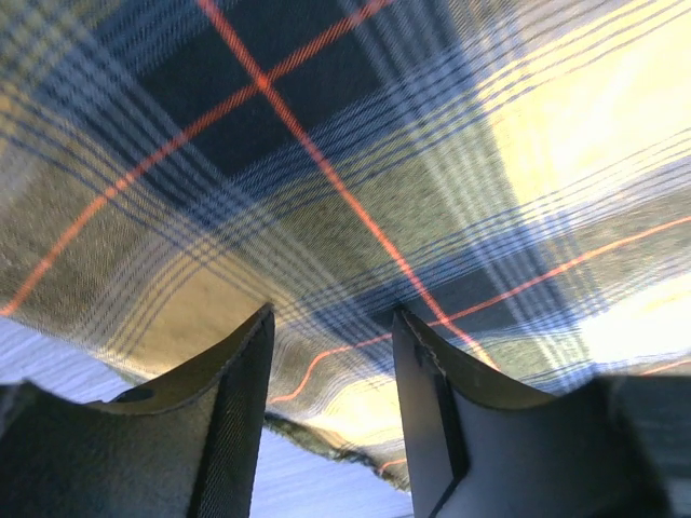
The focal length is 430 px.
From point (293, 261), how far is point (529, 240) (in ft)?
0.249

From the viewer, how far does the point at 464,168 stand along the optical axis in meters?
0.115

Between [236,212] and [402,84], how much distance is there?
0.189ft

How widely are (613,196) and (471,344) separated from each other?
0.075 metres

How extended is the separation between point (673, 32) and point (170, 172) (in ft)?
0.399

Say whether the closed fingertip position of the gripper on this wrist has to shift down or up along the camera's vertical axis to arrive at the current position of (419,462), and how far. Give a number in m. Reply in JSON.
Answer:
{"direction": "down", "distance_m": 0.031}

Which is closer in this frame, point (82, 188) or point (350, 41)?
point (350, 41)

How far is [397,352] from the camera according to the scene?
0.133 m

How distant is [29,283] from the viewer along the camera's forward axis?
13.7 centimetres

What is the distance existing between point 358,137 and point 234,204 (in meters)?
0.040

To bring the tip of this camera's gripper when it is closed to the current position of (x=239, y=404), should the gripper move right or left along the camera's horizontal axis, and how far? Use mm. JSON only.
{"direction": "left", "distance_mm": 20}

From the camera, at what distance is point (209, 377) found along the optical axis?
8.4 centimetres

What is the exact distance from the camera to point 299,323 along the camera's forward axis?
0.157m

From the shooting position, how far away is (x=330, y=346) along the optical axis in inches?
6.62

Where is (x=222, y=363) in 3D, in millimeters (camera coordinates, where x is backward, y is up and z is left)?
(-92, -22, 27)

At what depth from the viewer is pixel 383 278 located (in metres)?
0.143

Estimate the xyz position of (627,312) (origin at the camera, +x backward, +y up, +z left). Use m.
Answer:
(-0.164, -0.020, -0.110)

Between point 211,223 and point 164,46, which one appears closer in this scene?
point 164,46

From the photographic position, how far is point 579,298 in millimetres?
156

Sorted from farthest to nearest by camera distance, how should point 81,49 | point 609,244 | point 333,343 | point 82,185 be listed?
point 333,343 → point 609,244 → point 82,185 → point 81,49

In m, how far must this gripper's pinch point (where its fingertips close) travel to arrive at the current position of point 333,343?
0.022

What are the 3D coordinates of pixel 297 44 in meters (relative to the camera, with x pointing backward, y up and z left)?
(-0.090, 0.046, 0.010)

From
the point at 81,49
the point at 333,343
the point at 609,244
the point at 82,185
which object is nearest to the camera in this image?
the point at 81,49

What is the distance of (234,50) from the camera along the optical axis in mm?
91

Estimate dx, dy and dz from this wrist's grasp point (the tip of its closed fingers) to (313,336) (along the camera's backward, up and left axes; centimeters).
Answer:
(-1.3, -1.0, 0.9)

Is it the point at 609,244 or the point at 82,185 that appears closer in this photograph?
the point at 82,185
